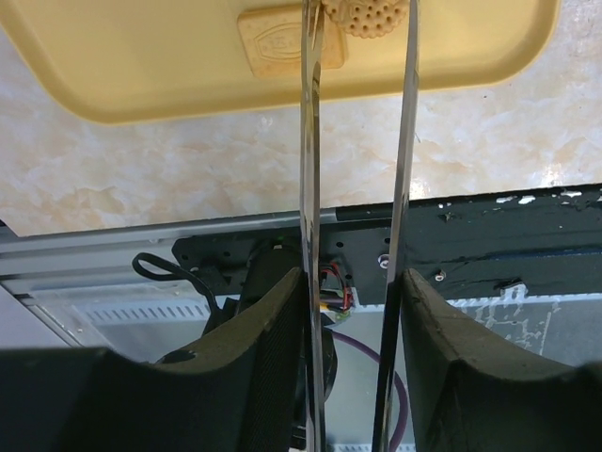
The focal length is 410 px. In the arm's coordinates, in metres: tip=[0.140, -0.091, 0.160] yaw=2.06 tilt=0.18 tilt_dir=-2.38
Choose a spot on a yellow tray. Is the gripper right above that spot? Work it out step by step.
Yellow tray: at (134, 60)
Spot straight below the gripper: (364, 106)
Offset right in the picture: about -0.143 m
Offset up in the picture: about 0.029 m
Picture right, in the arm's axes = (cos(yaw), sin(yaw)) = (cos(2.06), sin(2.06)) = (-0.470, 0.883)
Picture up, in the arm's axes = (-sin(yaw), cos(yaw)) = (-0.883, -0.470)
Move = offset right * picture right + offset up * picture up = -0.143 * (-0.470, 0.883) + 0.029 * (-0.883, -0.470) = (0.042, -0.140) m
Goal = tip + move = (0.140, -0.091) + (0.042, -0.140) = (0.182, -0.231) m
Distance to move = sqrt(0.042^2 + (-0.140)^2) = 0.146 m
Lined up (within 0.02 m)? 0.146 >= 0.02, so no
